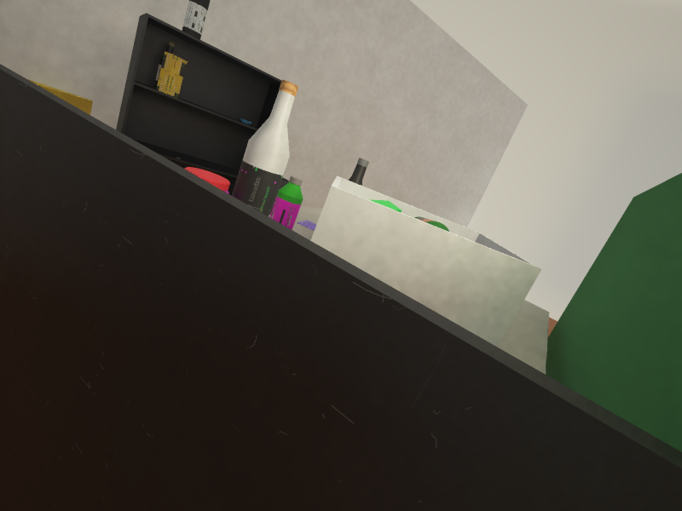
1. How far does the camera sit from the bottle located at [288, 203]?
33.0 inches
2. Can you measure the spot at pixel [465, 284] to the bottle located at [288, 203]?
16.8 inches
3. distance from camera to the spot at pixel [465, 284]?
25.8 inches
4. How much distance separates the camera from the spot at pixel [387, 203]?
32.2 inches
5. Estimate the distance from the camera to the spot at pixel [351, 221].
24.7 inches
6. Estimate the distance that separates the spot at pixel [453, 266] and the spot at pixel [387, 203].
9.4 inches
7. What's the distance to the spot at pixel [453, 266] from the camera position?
25.4 inches
